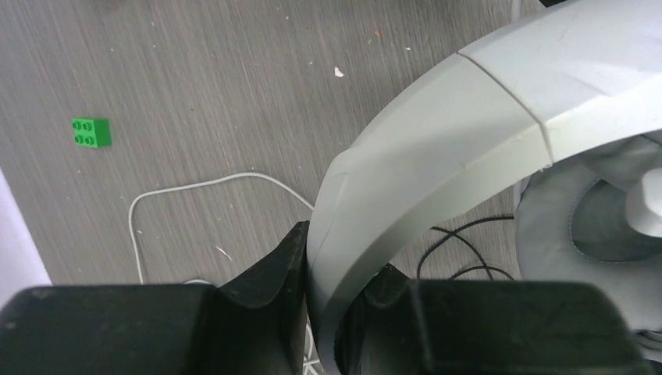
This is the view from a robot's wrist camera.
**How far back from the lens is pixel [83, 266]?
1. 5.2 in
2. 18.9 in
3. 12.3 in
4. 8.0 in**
2

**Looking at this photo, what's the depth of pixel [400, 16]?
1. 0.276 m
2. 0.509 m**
1

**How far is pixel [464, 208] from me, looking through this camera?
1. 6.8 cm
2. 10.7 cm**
1

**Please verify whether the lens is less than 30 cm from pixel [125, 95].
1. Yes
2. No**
2

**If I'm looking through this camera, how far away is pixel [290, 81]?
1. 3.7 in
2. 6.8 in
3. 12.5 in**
3

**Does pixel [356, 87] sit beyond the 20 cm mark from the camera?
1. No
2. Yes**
2

